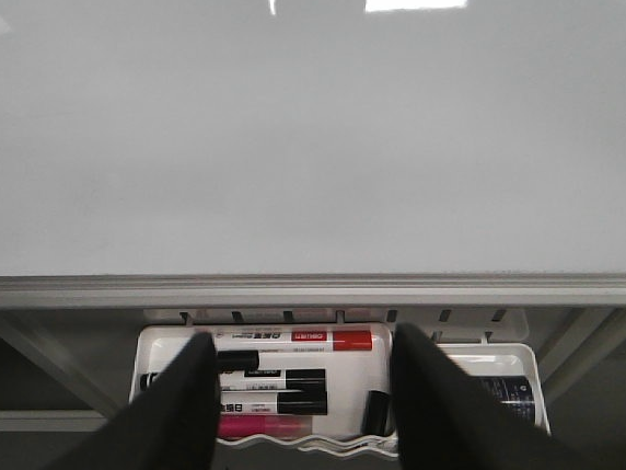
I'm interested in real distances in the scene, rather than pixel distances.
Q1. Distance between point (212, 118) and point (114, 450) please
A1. About 20.2 centimetres

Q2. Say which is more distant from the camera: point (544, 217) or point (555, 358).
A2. Point (555, 358)

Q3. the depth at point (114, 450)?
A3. About 7.2 centimetres

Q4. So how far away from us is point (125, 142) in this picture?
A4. About 26.1 centimetres

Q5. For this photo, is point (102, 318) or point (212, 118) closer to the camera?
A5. Point (212, 118)

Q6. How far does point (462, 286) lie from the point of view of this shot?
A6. About 29.1 centimetres

